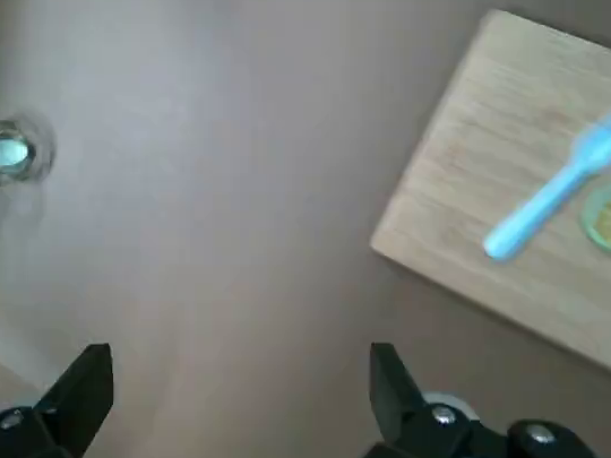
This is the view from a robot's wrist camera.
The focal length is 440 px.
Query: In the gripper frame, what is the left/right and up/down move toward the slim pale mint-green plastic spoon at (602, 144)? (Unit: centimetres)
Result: right: 27.7 cm; up: 7.2 cm
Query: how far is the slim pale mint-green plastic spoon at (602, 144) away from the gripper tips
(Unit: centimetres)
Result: 35.2 cm
